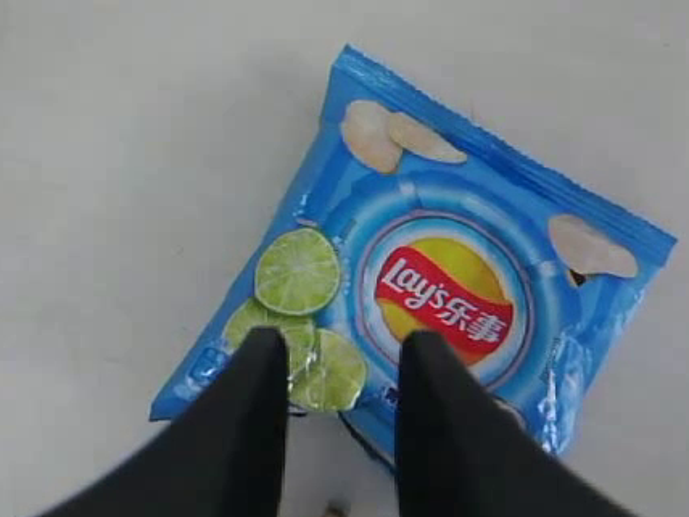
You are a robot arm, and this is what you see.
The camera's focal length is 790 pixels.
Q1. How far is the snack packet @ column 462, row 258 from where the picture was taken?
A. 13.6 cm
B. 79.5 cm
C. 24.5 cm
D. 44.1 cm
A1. C

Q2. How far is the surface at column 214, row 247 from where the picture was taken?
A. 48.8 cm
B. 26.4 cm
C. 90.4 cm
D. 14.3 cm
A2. B

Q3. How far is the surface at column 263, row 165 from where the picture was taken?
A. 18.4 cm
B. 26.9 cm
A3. B

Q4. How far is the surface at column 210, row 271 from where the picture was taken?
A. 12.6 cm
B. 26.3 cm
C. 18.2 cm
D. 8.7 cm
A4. B

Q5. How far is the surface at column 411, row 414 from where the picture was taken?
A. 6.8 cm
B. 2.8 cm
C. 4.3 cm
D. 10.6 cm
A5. D

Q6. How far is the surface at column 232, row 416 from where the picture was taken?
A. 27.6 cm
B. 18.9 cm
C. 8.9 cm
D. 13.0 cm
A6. C

